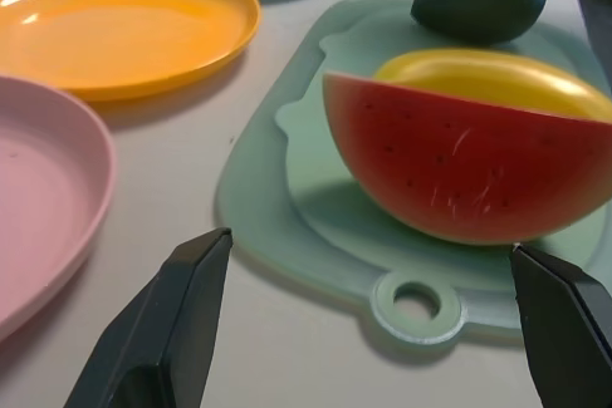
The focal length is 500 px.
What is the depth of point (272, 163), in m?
0.245
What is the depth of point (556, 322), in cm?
10.2
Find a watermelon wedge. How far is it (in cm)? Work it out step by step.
Location: (473, 172)
Edge pixels: (468, 243), (492, 106)
Span in pixels = √((492 − 468)² + (243 − 106)²) = 139 px
Physical span ≈ 5.5 cm
Distance from the camera = focal length × physical span / span in pixels = 500 × 5.5 / 139 = 19.8 cm
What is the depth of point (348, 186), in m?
0.235
